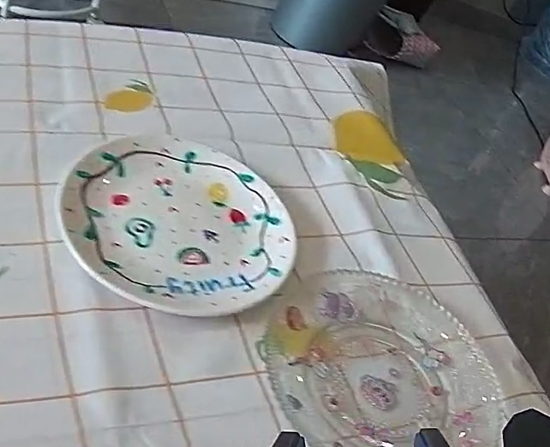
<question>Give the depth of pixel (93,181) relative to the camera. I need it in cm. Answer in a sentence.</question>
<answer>From the lens, pixel (93,181) is about 36.7 centimeters away.</answer>
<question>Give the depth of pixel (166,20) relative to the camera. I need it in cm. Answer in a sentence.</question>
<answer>From the lens, pixel (166,20) is about 140.6 centimeters away.</answer>
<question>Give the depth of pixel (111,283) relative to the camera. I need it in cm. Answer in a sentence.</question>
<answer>From the lens, pixel (111,283) is about 31.4 centimeters away.</answer>
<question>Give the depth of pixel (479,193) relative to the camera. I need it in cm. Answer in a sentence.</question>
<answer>From the lens, pixel (479,193) is about 136.4 centimeters away.</answer>
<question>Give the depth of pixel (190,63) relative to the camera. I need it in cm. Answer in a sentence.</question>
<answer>From the lens, pixel (190,63) is about 52.2 centimeters away.</answer>
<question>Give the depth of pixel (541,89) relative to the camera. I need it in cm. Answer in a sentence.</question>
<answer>From the lens, pixel (541,89) is about 206.9 centimeters away.</answer>
